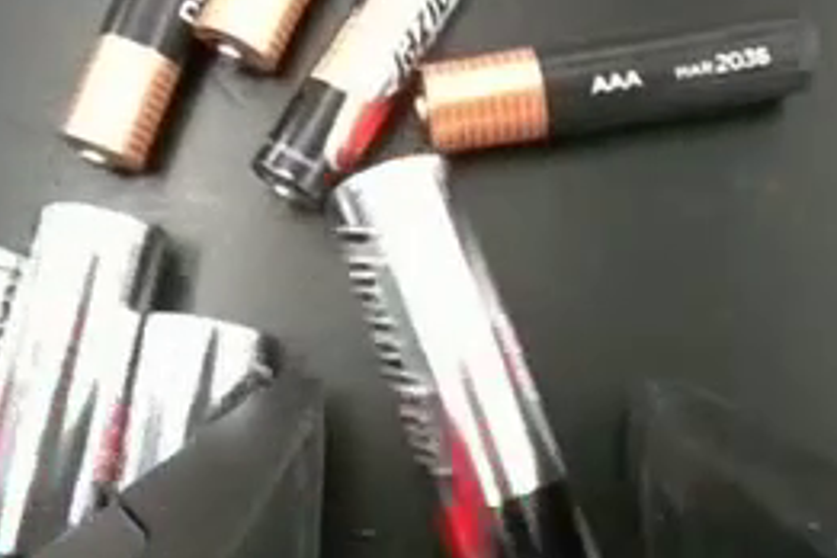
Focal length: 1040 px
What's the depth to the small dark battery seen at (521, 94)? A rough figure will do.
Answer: The small dark battery seen at (521, 94) sits about 11 centimetres away.
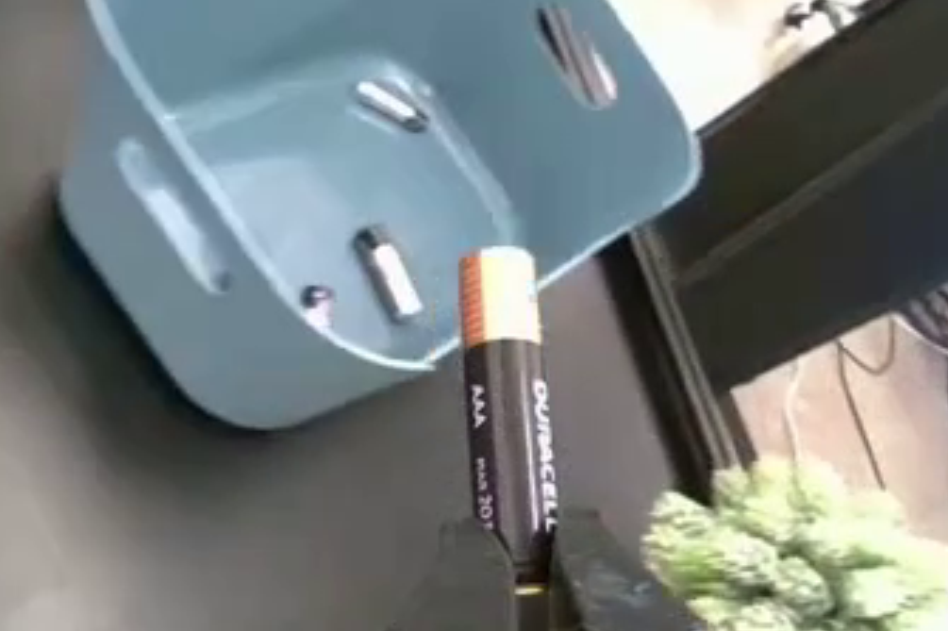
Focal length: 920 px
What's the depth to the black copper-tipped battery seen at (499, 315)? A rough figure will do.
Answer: The black copper-tipped battery seen at (499, 315) sits about 12 centimetres away.
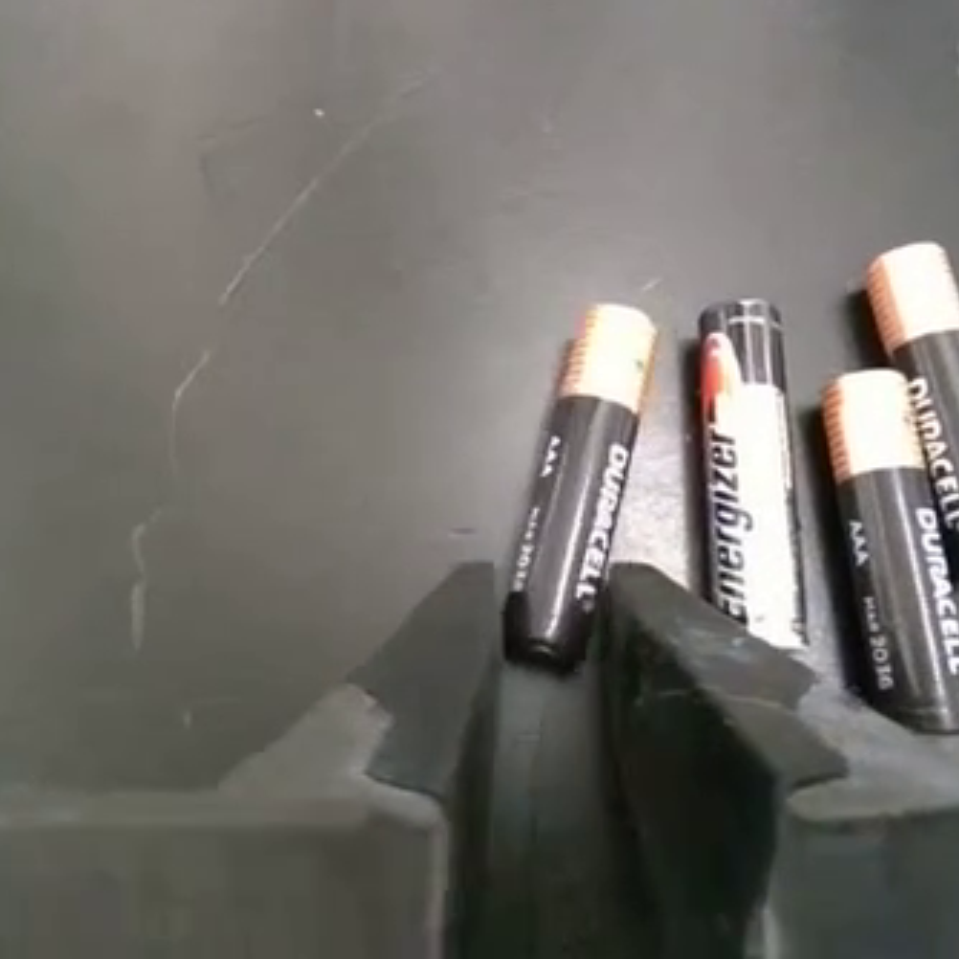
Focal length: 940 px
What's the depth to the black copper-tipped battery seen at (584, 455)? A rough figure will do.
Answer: The black copper-tipped battery seen at (584, 455) sits about 11 centimetres away.
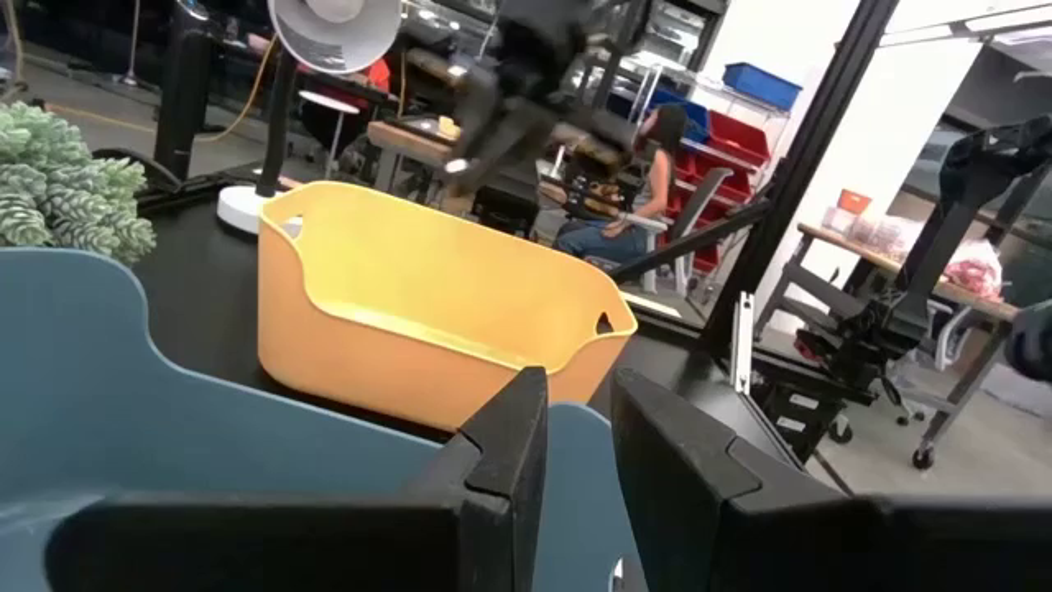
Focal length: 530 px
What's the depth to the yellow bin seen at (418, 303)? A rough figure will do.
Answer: The yellow bin seen at (418, 303) sits about 56 centimetres away.
